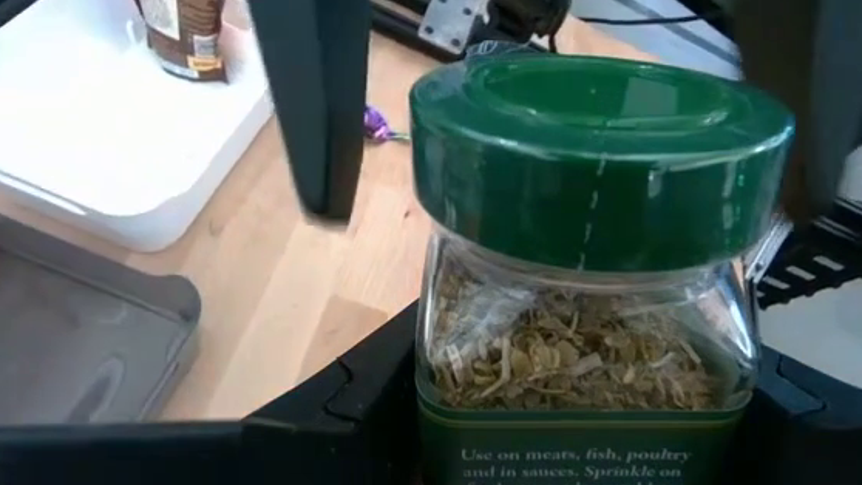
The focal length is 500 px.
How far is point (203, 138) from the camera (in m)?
0.406
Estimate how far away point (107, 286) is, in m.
0.335
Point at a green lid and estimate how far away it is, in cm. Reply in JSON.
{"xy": [598, 162], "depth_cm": 4.4}
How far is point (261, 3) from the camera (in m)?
0.073
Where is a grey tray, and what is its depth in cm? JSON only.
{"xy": [93, 320], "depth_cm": 32.7}
